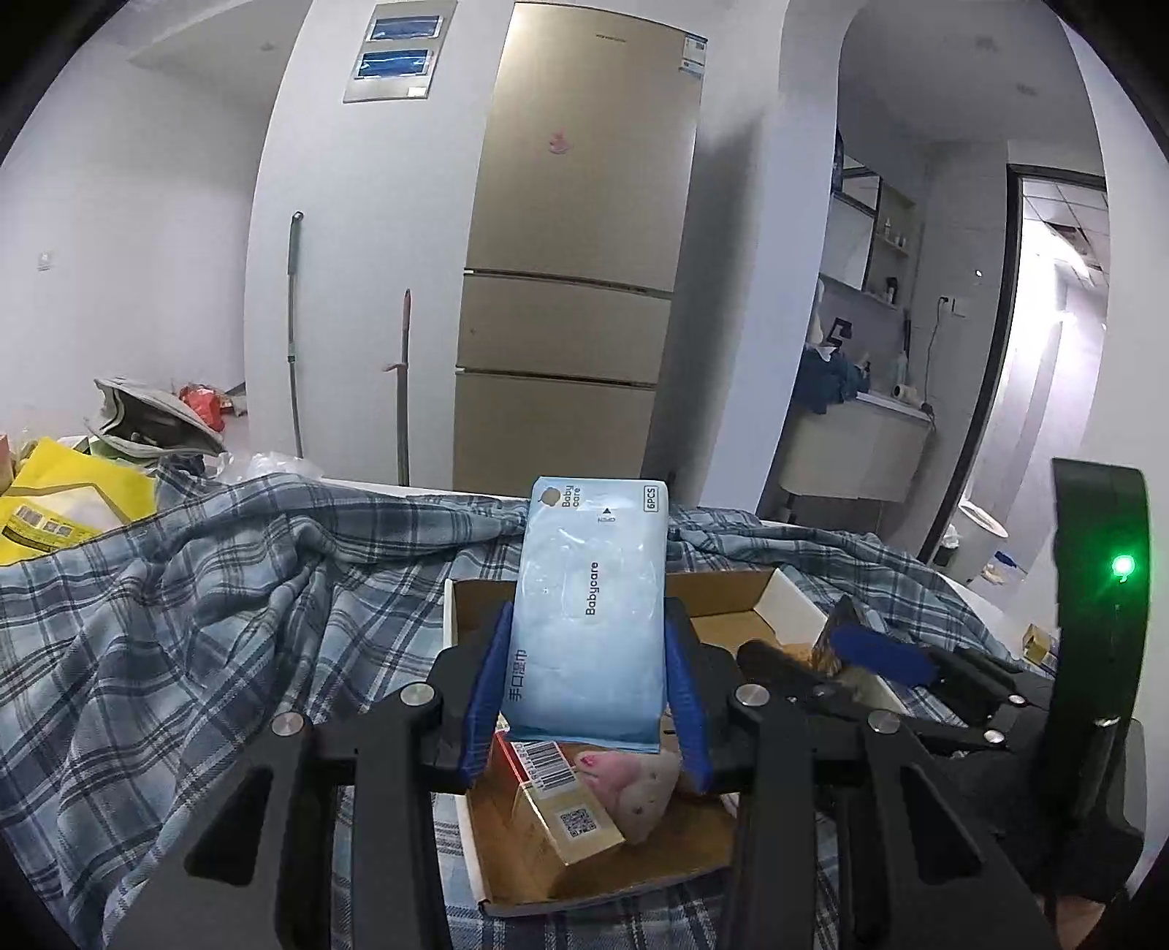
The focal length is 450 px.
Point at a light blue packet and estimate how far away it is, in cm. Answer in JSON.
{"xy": [586, 661], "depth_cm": 10.2}
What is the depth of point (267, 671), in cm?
17.9
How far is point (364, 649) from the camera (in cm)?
23.6
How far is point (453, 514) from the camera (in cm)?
34.2
